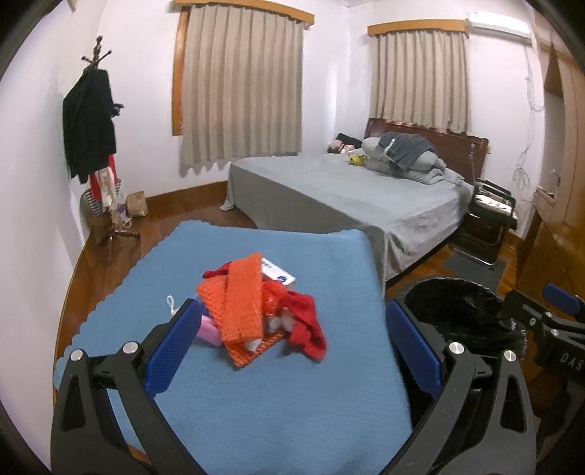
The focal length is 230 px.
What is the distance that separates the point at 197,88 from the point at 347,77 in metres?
2.355

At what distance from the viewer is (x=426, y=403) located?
0.743 ft

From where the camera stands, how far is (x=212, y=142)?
7.213ft

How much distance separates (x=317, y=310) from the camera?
0.397 m

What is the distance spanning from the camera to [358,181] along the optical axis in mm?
1479

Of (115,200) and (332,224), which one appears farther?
(115,200)

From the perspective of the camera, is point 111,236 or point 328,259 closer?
point 328,259

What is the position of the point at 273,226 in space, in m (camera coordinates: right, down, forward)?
(-0.147, -0.091, 1.608)

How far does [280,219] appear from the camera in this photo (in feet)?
4.942

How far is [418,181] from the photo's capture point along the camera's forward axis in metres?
1.601

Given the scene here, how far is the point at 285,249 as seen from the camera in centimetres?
58.1

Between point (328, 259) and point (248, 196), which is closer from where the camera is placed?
point (328, 259)

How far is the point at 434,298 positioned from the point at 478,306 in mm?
131

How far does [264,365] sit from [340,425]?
14.1cm

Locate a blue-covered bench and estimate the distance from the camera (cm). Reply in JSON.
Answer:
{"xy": [256, 395], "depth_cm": 24.7}

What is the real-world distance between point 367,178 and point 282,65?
1.915m

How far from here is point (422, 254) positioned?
1.235 metres

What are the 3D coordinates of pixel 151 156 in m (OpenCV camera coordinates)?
(-1.521, -0.877, 1.918)
